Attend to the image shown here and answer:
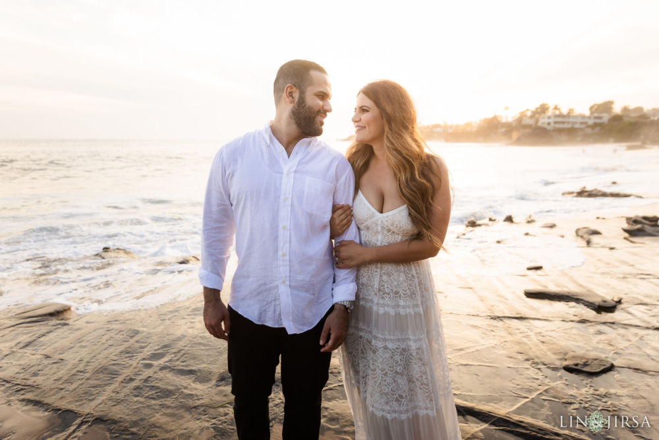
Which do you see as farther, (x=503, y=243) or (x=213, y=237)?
(x=503, y=243)

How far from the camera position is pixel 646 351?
10.8 feet

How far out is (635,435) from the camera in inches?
93.6

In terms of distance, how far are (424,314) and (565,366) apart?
6.06 ft

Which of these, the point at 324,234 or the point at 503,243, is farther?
the point at 503,243

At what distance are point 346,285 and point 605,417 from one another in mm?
2077

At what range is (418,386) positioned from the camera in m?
2.04

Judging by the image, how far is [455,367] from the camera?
3201 mm

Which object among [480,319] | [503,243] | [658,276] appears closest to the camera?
[480,319]

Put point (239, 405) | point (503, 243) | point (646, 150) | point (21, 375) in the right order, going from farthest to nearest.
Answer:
point (646, 150)
point (503, 243)
point (21, 375)
point (239, 405)

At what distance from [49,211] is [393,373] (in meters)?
13.4

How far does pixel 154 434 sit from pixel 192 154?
147ft

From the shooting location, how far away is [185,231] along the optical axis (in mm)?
9797

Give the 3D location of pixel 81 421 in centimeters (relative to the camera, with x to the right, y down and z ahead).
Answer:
(-166, 135, 254)

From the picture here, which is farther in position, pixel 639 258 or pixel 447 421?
pixel 639 258

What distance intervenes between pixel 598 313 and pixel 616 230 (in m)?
4.49

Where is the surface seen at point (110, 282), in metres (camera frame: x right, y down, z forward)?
(-3.20, 0.91, 5.52)

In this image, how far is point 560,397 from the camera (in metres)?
2.76

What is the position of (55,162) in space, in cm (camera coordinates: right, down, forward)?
(-2083, -435, 2873)

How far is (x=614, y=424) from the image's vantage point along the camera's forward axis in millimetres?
2482

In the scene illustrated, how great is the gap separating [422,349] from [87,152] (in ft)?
160

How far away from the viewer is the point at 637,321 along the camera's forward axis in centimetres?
381

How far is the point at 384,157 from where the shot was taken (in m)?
2.29
